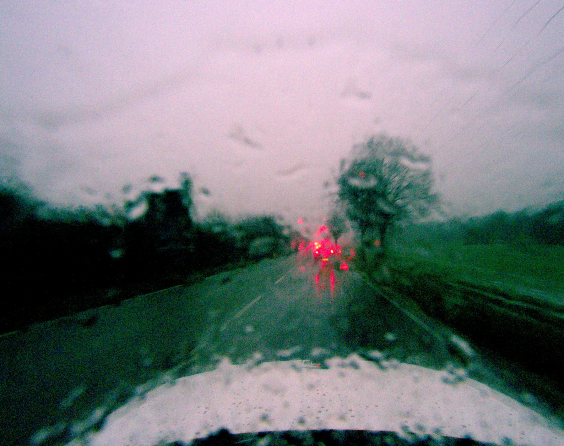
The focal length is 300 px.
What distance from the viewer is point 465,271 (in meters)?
30.4

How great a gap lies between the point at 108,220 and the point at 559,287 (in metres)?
38.5

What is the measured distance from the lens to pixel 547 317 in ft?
34.7

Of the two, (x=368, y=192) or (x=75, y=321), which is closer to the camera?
(x=75, y=321)

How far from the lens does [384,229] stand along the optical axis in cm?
2640

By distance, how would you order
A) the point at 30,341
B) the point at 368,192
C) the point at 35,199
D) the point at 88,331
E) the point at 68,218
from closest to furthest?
the point at 30,341, the point at 88,331, the point at 35,199, the point at 68,218, the point at 368,192

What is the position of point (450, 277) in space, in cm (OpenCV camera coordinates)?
(1402, 446, 2361)

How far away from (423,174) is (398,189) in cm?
380

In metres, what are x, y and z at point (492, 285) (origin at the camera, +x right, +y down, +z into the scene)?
(16.14, 4.68, 21.29)

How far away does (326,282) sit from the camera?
22.0 metres

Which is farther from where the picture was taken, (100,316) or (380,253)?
(380,253)

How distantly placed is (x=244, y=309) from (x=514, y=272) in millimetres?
32314

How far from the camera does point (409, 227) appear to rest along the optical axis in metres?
22.0

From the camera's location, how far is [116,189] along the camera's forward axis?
3236cm

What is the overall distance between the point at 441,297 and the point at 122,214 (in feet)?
105

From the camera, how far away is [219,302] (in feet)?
28.1

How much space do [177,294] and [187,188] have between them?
32.3ft

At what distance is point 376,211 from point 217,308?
21392 millimetres

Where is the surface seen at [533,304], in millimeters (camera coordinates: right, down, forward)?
(12262, 3874, 13304)

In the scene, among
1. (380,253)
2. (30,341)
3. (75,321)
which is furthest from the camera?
(380,253)

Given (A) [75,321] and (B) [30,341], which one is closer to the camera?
(B) [30,341]

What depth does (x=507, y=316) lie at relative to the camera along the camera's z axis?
606cm

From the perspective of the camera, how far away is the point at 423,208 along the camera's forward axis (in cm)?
2316
